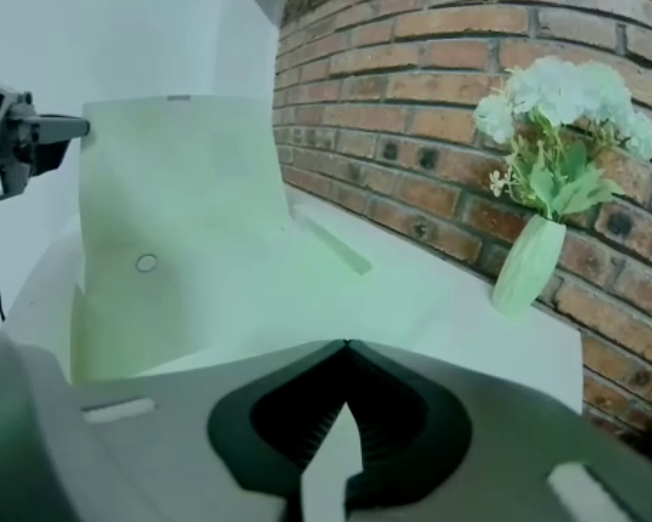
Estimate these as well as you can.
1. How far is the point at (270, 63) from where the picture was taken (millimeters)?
541 mm
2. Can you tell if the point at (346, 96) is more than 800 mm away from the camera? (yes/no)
No
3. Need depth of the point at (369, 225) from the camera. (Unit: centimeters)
42.4 cm
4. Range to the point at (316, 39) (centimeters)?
38.4 cm
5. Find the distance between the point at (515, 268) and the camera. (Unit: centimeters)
18.7 cm
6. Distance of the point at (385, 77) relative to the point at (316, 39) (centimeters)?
27.8 cm
